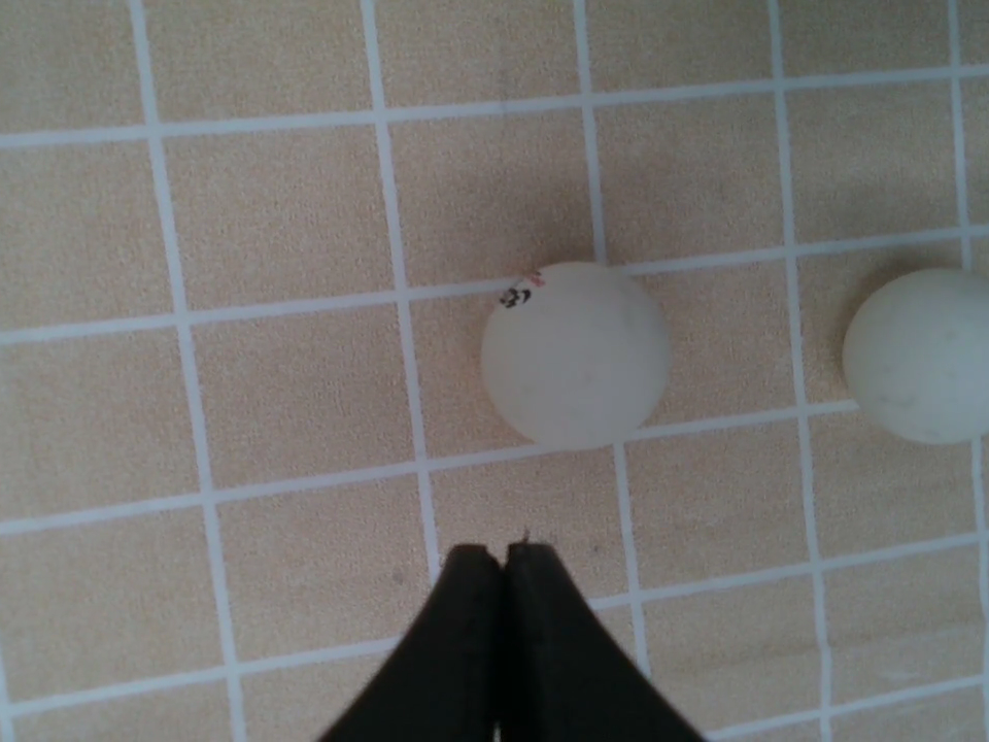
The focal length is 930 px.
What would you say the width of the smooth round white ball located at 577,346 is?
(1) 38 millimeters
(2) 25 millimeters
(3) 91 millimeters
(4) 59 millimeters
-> 1
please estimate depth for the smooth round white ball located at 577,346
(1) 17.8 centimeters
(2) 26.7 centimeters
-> 1
